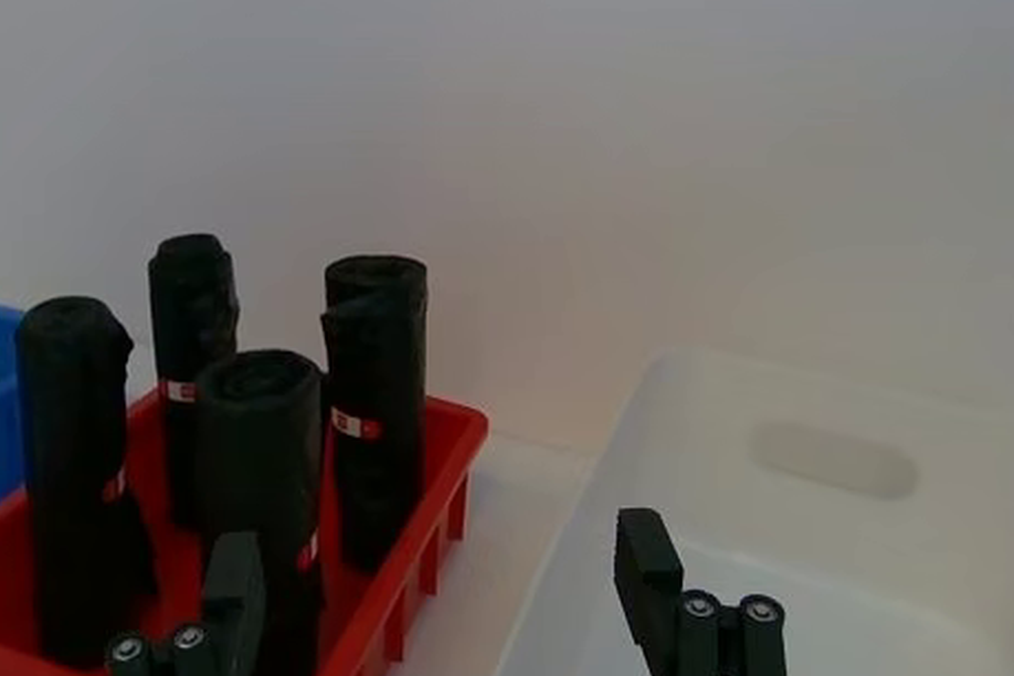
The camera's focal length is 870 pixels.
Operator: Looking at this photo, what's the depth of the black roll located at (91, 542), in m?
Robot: 0.354 m.
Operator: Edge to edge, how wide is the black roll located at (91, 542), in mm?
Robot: 36 mm.
